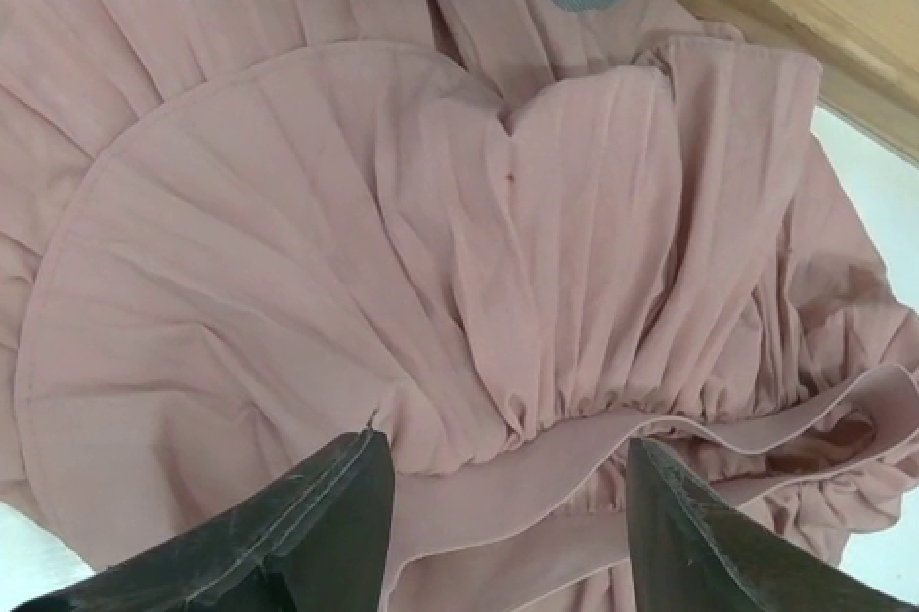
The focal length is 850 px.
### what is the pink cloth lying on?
it's lying on a white surface.

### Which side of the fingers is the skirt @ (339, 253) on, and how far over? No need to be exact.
Left: 7 cm

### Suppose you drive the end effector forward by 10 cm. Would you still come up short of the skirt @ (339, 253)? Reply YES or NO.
YES

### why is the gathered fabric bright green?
it isn't green, the gathered fabric is a dusty pink.

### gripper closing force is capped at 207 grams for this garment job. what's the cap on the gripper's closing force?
207 grams

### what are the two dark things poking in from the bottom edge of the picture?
they're the fingers of the gripper.

